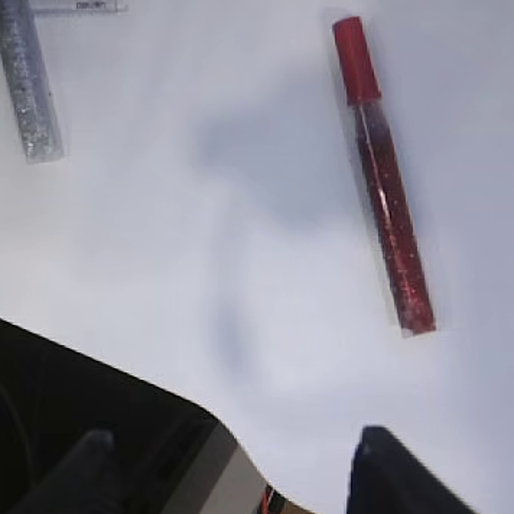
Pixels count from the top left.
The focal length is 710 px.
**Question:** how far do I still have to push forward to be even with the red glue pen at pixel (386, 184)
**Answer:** Roughly 18 centimeters.

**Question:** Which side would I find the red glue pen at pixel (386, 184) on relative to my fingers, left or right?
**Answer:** Right.

